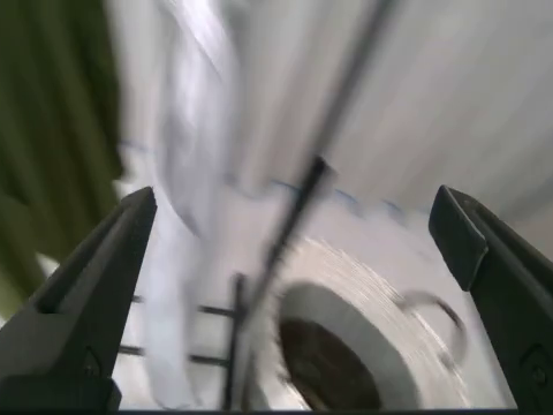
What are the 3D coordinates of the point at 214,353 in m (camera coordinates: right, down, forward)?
(-0.176, 0.415, 1.050)

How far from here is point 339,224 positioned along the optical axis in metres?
1.490

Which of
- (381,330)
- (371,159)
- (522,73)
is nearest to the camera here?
(381,330)

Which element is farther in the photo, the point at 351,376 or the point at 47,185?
the point at 351,376

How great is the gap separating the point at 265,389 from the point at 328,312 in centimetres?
33.5

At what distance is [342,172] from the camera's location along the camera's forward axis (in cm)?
145.0

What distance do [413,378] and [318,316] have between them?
0.272 m

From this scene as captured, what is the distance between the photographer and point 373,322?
868mm

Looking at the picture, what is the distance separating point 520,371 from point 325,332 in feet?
3.033

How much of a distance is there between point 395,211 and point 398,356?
0.869m

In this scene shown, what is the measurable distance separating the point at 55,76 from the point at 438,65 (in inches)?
39.20

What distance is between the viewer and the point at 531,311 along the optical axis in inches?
5.04

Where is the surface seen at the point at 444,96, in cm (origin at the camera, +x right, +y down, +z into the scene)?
(52.0, -34.6, 115.5)

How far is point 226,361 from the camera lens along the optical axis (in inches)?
40.53

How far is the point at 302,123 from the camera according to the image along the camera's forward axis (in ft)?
4.075

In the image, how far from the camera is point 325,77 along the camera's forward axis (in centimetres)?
109.4

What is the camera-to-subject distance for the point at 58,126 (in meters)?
0.466

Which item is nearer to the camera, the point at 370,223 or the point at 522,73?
the point at 522,73

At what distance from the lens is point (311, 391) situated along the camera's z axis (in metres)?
0.958

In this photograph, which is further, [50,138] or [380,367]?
[380,367]

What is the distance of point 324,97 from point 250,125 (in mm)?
259

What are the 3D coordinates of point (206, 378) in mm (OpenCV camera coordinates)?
(-191, 469, 1007)

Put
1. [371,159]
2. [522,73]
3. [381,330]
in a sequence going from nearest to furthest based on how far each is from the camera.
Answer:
[381,330] → [522,73] → [371,159]
